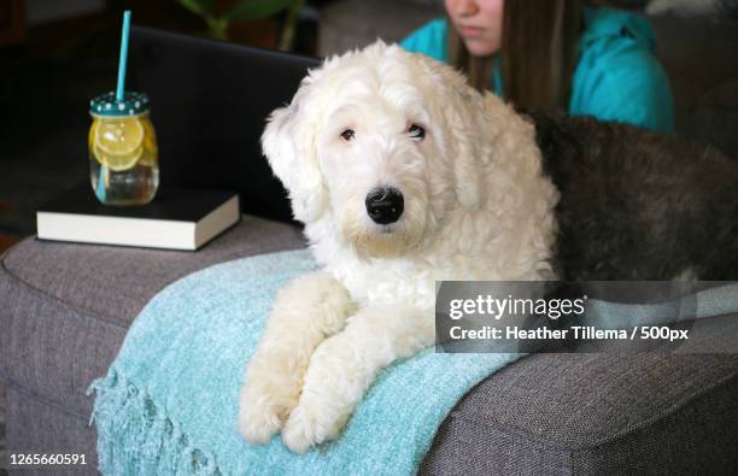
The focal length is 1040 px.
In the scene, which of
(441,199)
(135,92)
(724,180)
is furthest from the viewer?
(135,92)

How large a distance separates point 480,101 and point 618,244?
17.4 inches

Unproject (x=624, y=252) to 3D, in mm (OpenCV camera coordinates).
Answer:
(535, 30, 2174)

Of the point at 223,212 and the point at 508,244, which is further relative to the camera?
the point at 223,212

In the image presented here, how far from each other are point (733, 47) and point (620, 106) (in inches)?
21.8

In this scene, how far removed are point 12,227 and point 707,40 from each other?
2.64m

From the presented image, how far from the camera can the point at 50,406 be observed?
2.29 meters

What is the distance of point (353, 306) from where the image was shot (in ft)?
6.59

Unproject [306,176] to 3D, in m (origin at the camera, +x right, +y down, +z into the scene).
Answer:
(-0.12, -0.11, 1.94)

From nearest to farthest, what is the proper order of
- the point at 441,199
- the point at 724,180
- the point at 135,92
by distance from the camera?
the point at 441,199, the point at 724,180, the point at 135,92

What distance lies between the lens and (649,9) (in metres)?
3.40

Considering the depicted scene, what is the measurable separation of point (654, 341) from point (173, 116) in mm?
1327

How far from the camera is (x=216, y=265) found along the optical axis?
7.36ft

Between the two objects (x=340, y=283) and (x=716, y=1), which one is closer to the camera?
(x=340, y=283)

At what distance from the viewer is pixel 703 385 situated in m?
1.80

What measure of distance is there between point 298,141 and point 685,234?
2.78 ft

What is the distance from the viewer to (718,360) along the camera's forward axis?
6.12 ft

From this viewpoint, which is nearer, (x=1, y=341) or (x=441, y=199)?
(x=441, y=199)

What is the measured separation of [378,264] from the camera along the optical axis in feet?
6.44

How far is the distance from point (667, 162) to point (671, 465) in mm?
713

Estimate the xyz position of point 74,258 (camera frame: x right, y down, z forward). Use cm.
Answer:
(-66, 5, 234)

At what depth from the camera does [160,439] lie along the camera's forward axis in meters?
2.03

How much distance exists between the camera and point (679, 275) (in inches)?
86.0
